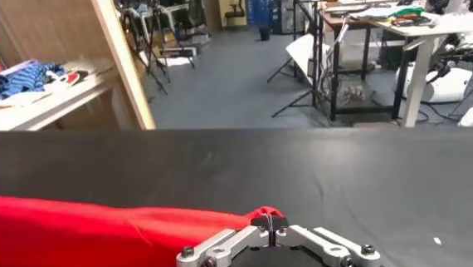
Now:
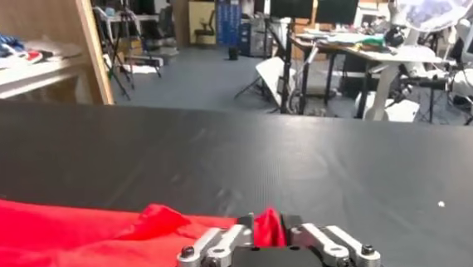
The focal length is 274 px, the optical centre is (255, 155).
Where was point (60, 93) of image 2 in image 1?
[100, 105]
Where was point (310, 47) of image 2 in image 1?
[340, 25]
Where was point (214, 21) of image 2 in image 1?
[244, 1]
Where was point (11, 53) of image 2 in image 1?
[54, 79]
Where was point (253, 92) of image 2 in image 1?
[285, 74]
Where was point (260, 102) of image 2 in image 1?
[292, 85]
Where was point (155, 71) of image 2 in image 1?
[189, 61]
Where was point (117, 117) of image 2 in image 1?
[136, 145]
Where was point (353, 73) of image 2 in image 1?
[394, 42]
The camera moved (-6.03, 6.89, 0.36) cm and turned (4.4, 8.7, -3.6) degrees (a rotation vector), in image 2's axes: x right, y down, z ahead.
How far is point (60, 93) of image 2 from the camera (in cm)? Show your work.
In image 1: (100, 105)
Lens distortion: small
Without the rotation = (100, 105) rotated by (-4.4, -8.7, 3.6) degrees = (45, 111)
Disparity in y = 111 − 93 = 18 px
Pixels from centre = 111 − 155 = -44 px
Depth = (focal length × move down − pixels from centre × move ahead) ÷ disparity = (274 × 6.89 − (-44) × 0.36) ÷ 18 = (1887.86 − (-15.84)) ÷ 18 = 1903.7 ÷ 18 = 105.8 cm
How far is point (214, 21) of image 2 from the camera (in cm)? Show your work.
In image 1: (244, 1)
Lens distortion: small
Without the rotation = (244, 1) rotated by (-4.4, -8.7, 3.6) degrees = (212, 24)
Disparity in y = 24 − 21 = 3 px, too small to triangulate
Estimated depth ≈ 675.4 cm
